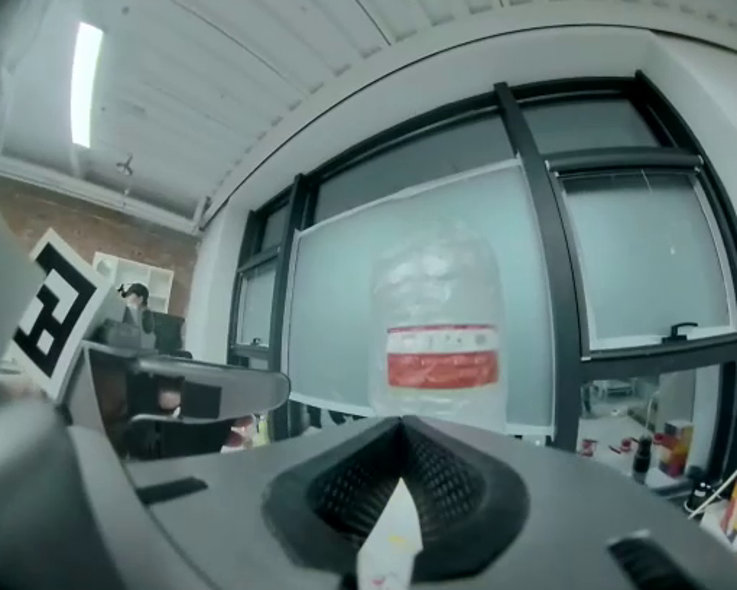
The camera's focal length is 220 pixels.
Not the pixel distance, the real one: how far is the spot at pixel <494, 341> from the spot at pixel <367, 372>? 87.6 cm
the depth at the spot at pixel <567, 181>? 65.2 cm
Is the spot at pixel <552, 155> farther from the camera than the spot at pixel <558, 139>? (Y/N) N
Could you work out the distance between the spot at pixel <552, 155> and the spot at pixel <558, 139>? 33.3 cm
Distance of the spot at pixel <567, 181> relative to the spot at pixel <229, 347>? 281.4 cm
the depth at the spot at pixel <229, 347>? 203.3 cm
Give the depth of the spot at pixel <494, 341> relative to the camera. 30.7 cm
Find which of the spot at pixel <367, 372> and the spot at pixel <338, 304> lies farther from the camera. The spot at pixel <338, 304>
